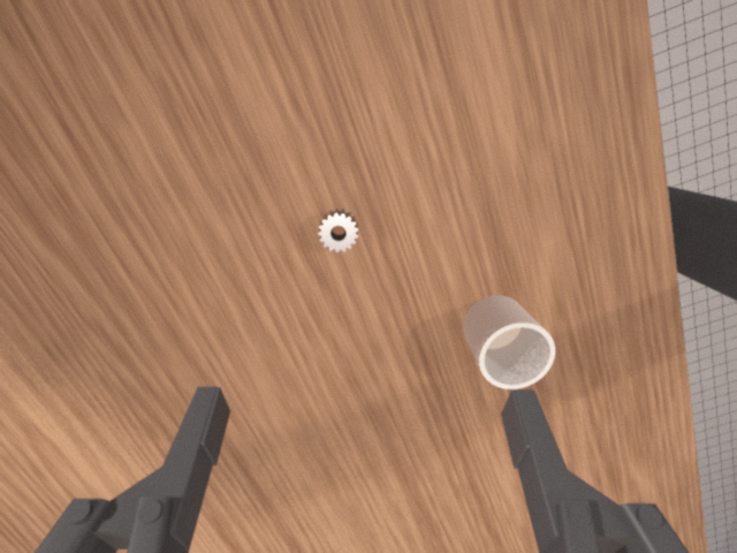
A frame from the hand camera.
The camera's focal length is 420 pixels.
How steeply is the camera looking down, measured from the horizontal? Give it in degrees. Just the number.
69

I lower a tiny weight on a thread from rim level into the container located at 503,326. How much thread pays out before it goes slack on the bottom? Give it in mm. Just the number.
53

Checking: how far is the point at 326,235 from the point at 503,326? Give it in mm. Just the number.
151

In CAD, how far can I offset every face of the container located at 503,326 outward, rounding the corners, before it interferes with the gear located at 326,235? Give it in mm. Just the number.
120

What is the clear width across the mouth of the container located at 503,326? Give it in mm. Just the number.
52

